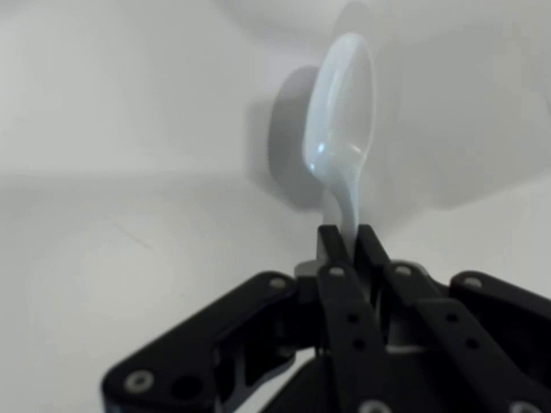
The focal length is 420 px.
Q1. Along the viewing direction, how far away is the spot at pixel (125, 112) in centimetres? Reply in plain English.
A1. I'd say 17.0 cm.

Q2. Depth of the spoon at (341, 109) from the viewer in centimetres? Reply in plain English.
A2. The spoon at (341, 109) sits about 17.1 cm away.

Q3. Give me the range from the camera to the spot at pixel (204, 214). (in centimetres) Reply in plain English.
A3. Maybe 18.4 cm.

